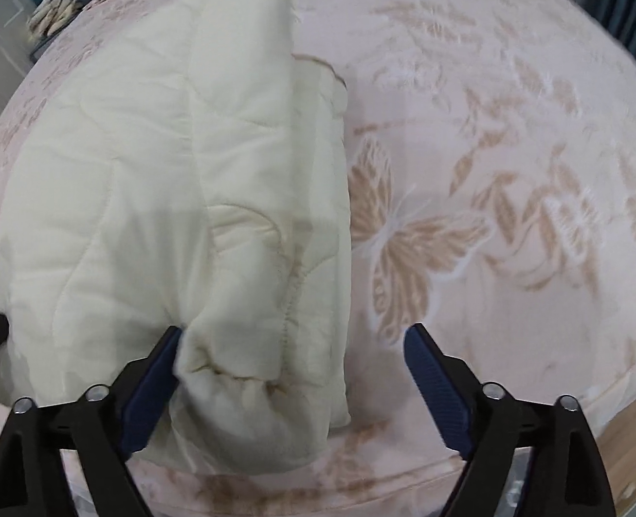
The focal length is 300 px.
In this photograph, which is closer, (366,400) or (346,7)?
(366,400)

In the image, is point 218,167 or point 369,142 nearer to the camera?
point 218,167

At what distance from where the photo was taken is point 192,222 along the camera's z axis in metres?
0.107

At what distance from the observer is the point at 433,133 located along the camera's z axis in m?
0.212

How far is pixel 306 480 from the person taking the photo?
0.144 m

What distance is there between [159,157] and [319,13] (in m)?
0.352

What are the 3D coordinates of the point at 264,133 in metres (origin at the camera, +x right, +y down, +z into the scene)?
(-0.021, -0.049, 0.111)

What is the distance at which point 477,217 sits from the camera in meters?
0.183

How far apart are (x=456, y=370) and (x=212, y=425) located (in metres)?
0.083

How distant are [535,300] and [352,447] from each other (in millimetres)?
146

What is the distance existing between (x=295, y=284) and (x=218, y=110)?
3.10 inches

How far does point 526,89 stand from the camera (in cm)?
22.6

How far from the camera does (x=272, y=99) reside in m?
0.112

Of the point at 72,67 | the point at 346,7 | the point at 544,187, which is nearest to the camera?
the point at 544,187

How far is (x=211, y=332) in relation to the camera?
92 millimetres

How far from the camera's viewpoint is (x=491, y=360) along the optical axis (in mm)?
151

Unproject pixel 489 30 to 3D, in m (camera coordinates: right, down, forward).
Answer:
(0.243, -0.306, 0.272)

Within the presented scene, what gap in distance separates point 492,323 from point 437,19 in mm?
380

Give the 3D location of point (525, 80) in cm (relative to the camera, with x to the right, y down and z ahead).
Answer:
(23.6, -19.4, 23.1)

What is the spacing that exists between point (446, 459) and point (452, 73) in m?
0.324

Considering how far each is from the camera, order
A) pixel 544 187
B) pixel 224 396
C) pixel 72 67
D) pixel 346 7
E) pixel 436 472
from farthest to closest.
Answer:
pixel 72 67 → pixel 346 7 → pixel 544 187 → pixel 436 472 → pixel 224 396

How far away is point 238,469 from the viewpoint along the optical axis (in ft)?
0.323

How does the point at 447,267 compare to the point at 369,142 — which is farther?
the point at 369,142
